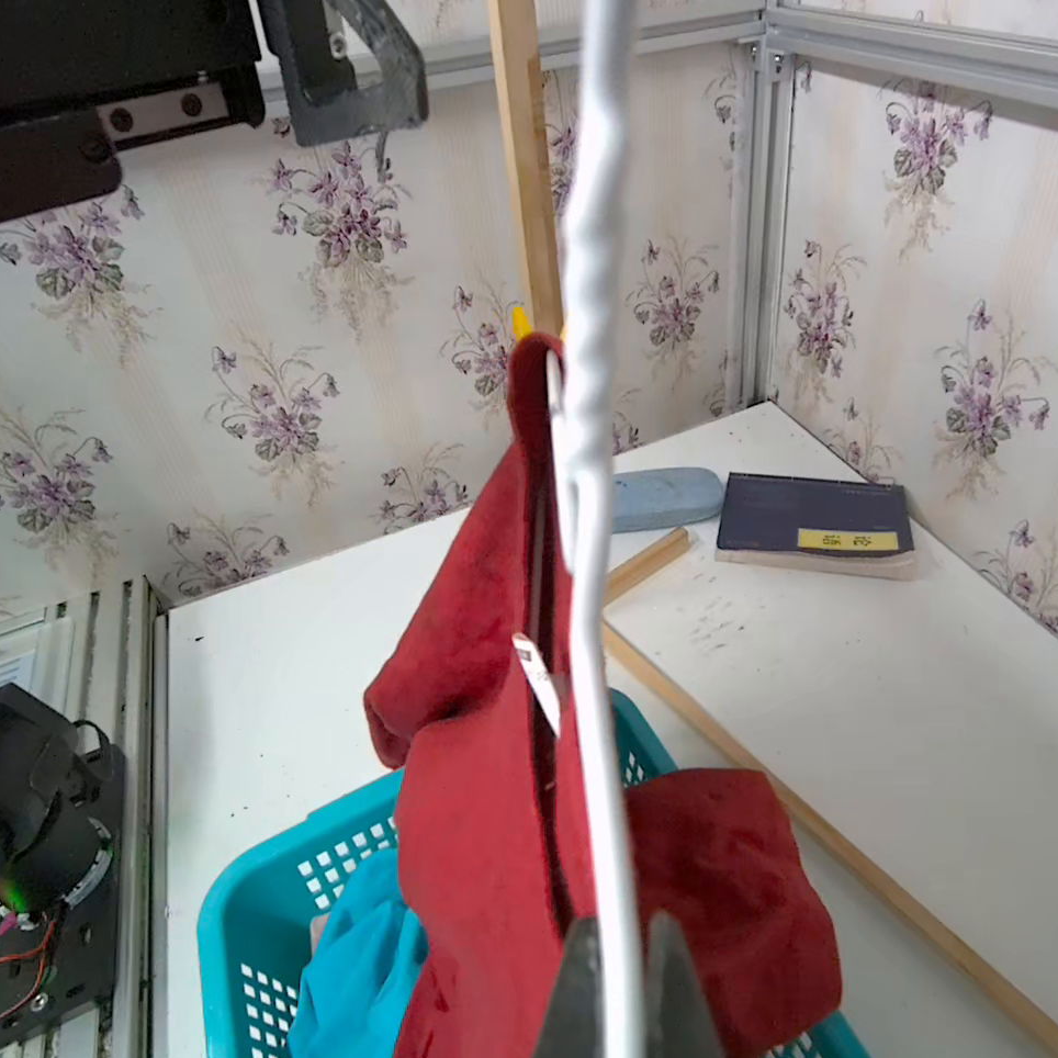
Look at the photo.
The longest side of the dark book at column 791, row 519 is approximately 18.4 cm.
In this image, the depth of the dark book at column 791, row 519 is roughly 74.9 cm.
